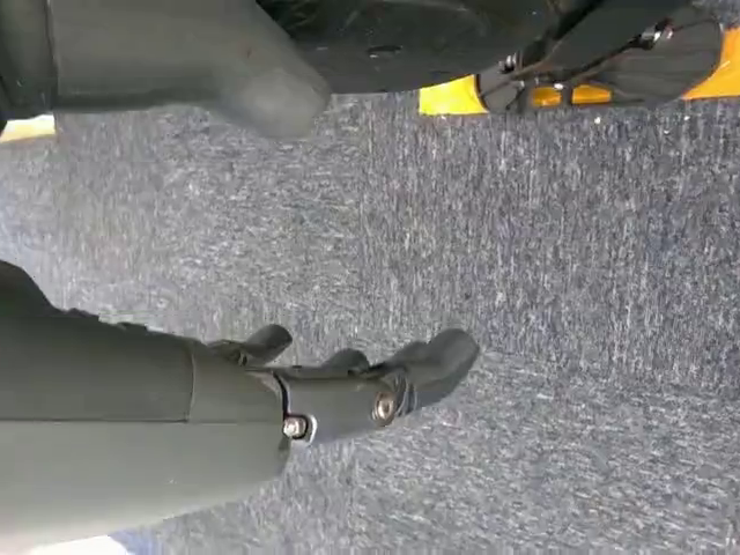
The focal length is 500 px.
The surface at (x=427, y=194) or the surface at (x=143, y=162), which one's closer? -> The surface at (x=427, y=194)
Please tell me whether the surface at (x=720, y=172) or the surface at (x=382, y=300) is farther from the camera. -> The surface at (x=382, y=300)
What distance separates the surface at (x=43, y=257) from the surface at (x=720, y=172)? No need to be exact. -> Roughly 53 inches
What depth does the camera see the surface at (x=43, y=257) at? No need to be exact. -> Roughly 47 inches
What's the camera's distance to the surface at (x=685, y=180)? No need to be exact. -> Roughly 19 inches
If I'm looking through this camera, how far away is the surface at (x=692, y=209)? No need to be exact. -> Roughly 19 inches
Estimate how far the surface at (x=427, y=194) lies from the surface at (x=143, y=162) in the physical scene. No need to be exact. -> Roughly 23 inches
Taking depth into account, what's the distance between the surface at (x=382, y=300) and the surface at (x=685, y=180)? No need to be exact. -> Roughly 14 inches
